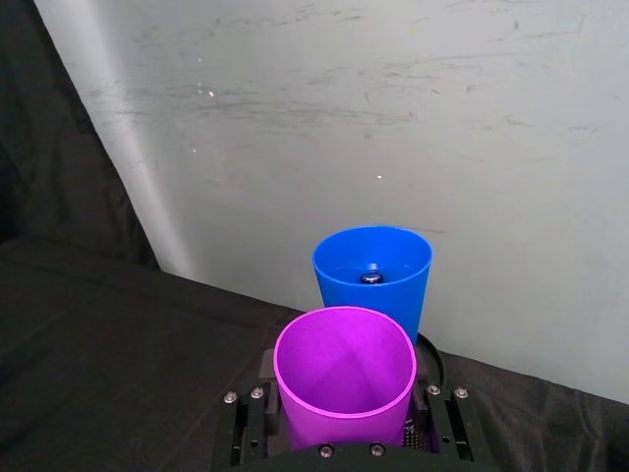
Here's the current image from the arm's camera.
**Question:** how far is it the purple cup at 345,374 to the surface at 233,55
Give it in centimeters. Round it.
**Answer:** roughly 63 centimeters

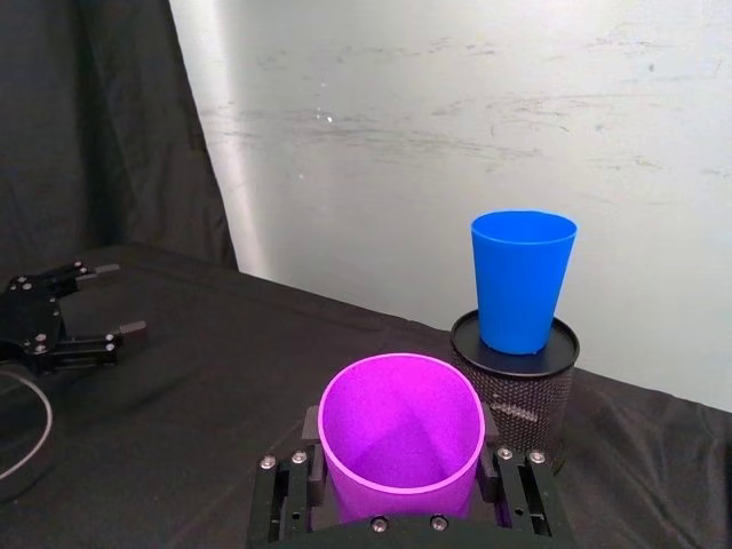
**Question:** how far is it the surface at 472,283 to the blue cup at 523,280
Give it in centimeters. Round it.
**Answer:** roughly 54 centimeters

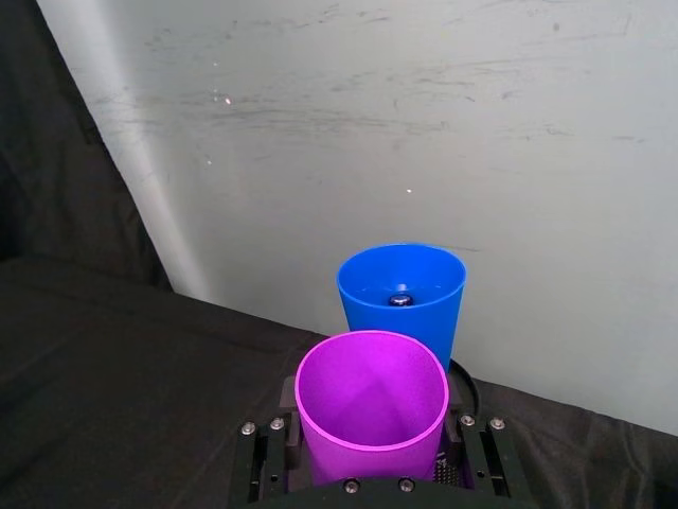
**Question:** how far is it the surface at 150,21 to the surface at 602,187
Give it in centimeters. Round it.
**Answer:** roughly 74 centimeters

